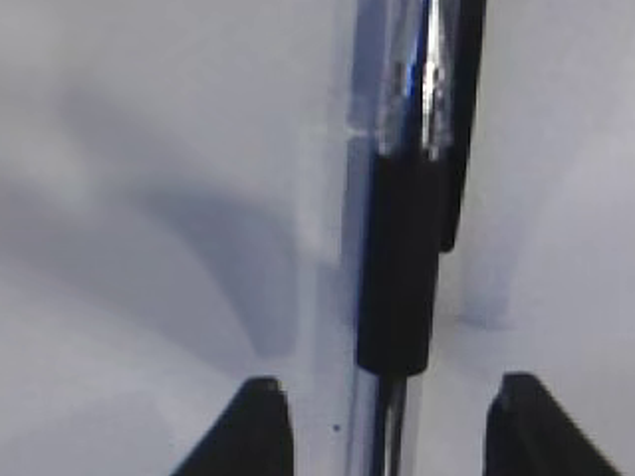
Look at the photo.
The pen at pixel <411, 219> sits 12.7 cm from the camera.
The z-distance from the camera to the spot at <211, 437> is 10.2 cm.
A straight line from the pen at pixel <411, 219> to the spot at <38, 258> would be 5.0 cm long.
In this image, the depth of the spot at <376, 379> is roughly 13.8 cm.
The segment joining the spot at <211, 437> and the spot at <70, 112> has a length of 5.0 cm.
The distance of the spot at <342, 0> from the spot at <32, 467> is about 7.8 cm.
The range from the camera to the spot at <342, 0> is 12.6 cm.
